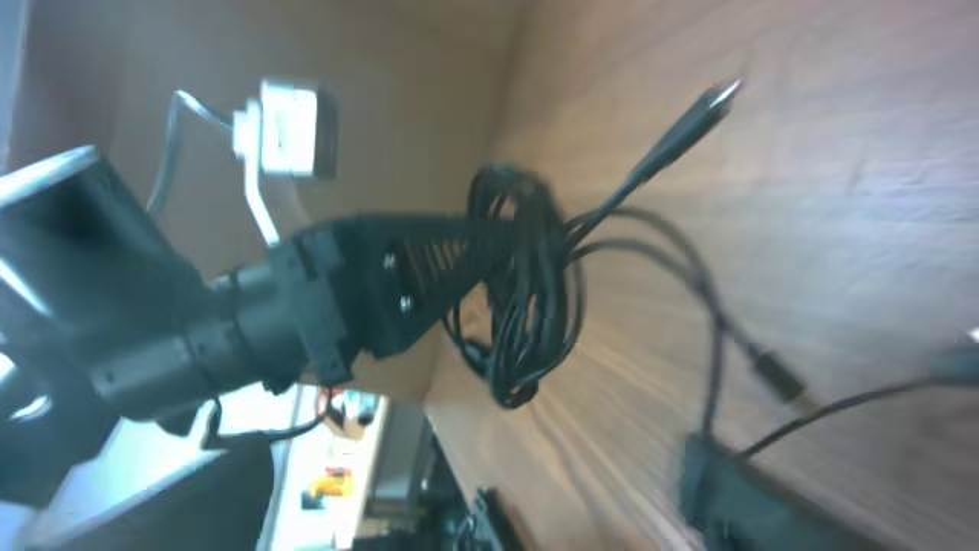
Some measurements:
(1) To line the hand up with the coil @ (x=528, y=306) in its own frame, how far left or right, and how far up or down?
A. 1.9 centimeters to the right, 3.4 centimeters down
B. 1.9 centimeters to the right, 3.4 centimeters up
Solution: A.
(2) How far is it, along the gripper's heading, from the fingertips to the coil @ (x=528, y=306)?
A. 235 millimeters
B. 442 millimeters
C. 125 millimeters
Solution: C.
